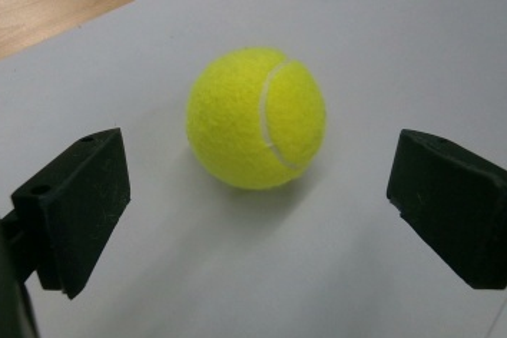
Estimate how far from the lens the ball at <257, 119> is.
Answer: 4.7 inches
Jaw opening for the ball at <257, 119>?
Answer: 2.4 inches
